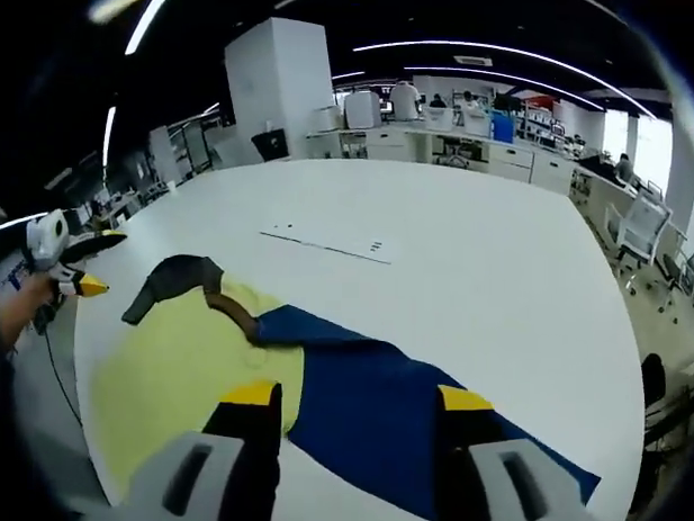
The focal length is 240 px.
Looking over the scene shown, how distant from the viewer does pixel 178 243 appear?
543 millimetres

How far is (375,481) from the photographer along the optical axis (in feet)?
0.409

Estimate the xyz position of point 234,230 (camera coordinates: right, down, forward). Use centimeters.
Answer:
(-27.5, -7.7, 53.2)

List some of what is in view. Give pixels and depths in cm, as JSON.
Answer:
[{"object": "black sleeve", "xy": [179, 278], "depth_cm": 38.4}]

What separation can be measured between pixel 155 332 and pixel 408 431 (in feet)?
1.278

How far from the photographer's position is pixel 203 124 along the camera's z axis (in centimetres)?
478.1

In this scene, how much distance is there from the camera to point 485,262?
326mm

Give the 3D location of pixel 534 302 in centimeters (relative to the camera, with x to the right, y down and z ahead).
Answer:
(25.8, 5.2, 24.8)

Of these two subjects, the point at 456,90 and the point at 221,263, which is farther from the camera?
the point at 456,90

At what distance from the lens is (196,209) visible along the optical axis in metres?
0.762

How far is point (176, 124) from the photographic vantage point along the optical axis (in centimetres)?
418.3

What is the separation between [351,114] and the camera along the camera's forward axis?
2.062 m

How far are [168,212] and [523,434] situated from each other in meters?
1.317

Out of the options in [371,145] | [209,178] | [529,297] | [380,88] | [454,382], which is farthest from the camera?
[380,88]

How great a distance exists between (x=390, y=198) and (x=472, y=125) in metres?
1.825

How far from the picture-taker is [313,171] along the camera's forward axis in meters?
0.868

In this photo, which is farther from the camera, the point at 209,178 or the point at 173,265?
the point at 209,178

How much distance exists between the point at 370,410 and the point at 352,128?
249.5 centimetres
